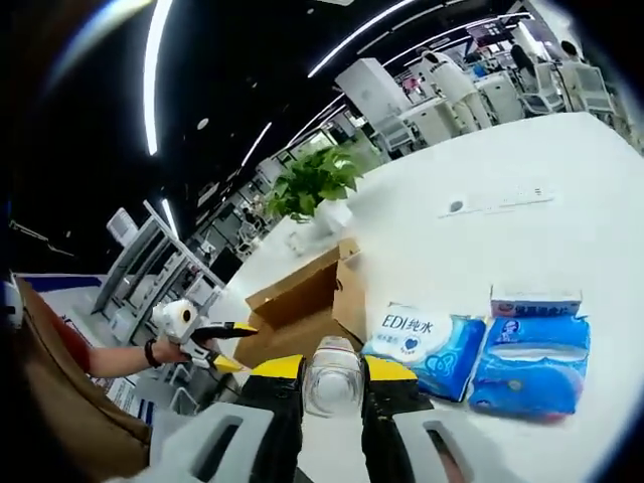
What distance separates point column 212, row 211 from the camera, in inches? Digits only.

196

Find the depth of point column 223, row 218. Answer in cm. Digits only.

512

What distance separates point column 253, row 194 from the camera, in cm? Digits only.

537

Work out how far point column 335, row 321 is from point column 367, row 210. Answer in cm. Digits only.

54

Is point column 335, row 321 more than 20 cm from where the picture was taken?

Yes

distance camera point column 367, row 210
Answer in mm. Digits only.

752

